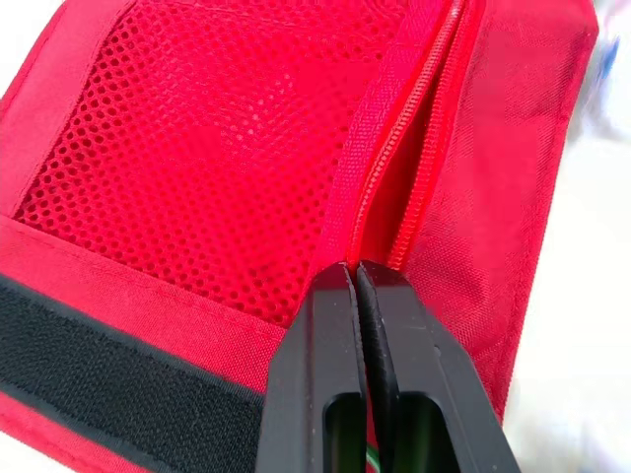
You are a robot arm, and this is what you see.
Estimate depth: pixel column 203, row 438. In centimetres, please. A rough figure will do.
=> Pixel column 203, row 438 sits about 10 cm away.
Estimate depth: pixel column 28, row 337. In centimetres, please. A rough figure will do.
=> Pixel column 28, row 337 sits about 11 cm away.
Estimate depth: pixel column 13, row 318. In centimetres, please. A rough figure will do.
=> Pixel column 13, row 318 sits about 11 cm away.
Estimate depth: pixel column 572, row 292. In centimetres, please. A rough figure will do.
=> Pixel column 572, row 292 sits about 11 cm away.
Estimate depth: pixel column 208, row 454. In centimetres, please. A rough figure will do.
=> Pixel column 208, row 454 sits about 9 cm away.
Estimate depth: pixel column 300, row 100. In centimetres, please. A rough figure will do.
=> Pixel column 300, row 100 sits about 12 cm away.
Check whether the distance from the camera to pixel column 589, row 115 exceeds 9 cm. Reply YES or NO.
=> YES
Please estimate how far pixel column 300, row 100 lies from pixel column 28, row 337. In centimetres, please. A rough figure will do.
=> Somewhere around 11 cm.
